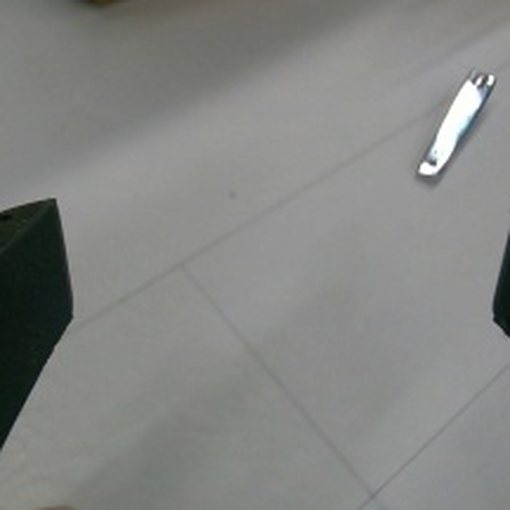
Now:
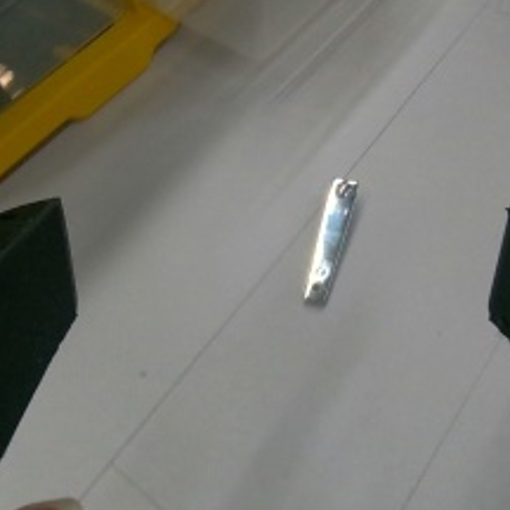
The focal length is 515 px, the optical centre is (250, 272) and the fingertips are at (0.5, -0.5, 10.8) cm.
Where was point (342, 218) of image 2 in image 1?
[474, 108]
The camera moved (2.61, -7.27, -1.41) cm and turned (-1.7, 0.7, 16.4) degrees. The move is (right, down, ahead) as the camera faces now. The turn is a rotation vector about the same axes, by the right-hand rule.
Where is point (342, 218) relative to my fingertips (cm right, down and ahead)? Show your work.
In image 1: (474, 108)
Lens distortion: small
Without the rotation = (474, 108) rotated by (1.7, -0.7, -16.4) degrees = (411, 36)
Shift in y = 36 - 218 = -182 px
Pixels from centre = 36 - 272 = -236 px
Depth = (focal length * move down - pixels from centre * move ahead) / shift = (515 * (-7.27) - (-236) * (-1.41)) / (-182) = (-3744.05 - 332.76) / (-182) = -4076.81 / (-182) = 22.4 cm
Right of the camera = (x - centre x) * depth / focal length = (342 - 250) * 22.4 / 515 = 4.0 cm
Down from the camera = (y - centre y) * depth / focal length = (218 - 272) * 22.4 / 515 = -2.3 cm
From the fingertips = (right, down, depth) - fingertips = (4.0, -2.3, 22.4) - (0.5, -0.5, 10.8) = (3.5, -1.8, 11.6) cm
Between the fingers? no
